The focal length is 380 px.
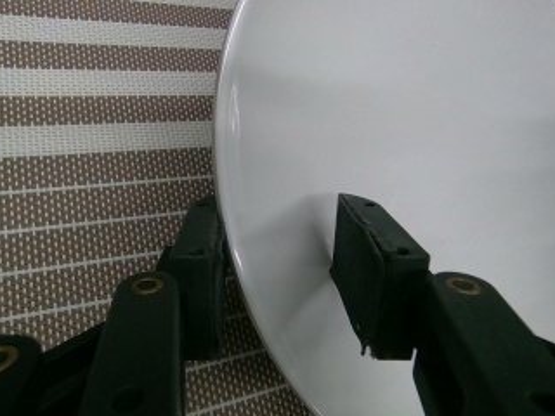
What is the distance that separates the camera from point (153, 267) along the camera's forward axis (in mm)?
121

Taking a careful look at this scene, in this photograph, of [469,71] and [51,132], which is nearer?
[51,132]

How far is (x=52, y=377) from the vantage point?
0.196ft

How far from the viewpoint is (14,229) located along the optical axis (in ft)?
0.358

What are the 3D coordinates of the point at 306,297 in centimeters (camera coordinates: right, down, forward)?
(0.7, 2.3, 9.6)

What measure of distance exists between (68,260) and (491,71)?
16.9cm

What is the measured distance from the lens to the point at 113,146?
12.9 centimetres

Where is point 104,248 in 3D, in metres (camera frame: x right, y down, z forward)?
(-0.056, 0.013, 0.118)

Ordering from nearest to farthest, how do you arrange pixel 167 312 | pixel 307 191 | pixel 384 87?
pixel 167 312 < pixel 307 191 < pixel 384 87

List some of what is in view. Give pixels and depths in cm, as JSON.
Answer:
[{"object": "mat", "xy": [42, 174], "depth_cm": 11.7}]

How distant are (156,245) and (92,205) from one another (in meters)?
0.025

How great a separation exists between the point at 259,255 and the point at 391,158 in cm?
5.8

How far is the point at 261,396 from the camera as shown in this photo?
12.3 centimetres

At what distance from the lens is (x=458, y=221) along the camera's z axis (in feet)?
0.442

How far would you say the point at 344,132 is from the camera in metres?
0.114

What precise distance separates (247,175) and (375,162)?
4.6 cm

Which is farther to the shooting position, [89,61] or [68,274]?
[89,61]

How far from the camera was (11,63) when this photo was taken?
0.124 meters
